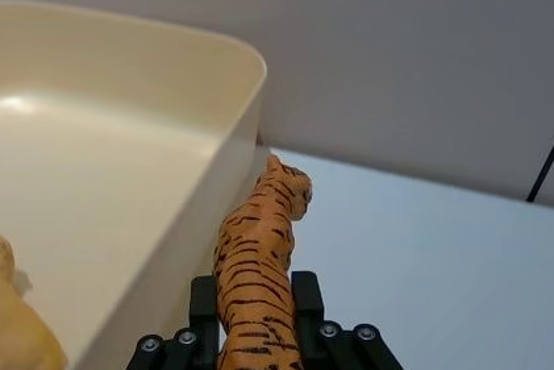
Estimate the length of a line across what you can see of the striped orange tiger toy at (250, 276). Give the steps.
Real size ≈ 2.3 cm
Edge pixels: (213, 275), (289, 278)
Size in pixels = √((289 - 213)² + (278 - 275)²) = 76 px
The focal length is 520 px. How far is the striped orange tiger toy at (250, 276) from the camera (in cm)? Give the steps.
Depth = focal length · real size / size in pixels = 520 · 2.3 / 76 = 15.7 cm
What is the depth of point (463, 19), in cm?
29.4
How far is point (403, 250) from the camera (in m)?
0.314
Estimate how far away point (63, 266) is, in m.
0.291
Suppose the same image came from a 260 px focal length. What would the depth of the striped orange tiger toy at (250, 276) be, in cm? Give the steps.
Depth = focal length · real size / size in pixels = 260 · 2.3 / 76 = 7.9 cm
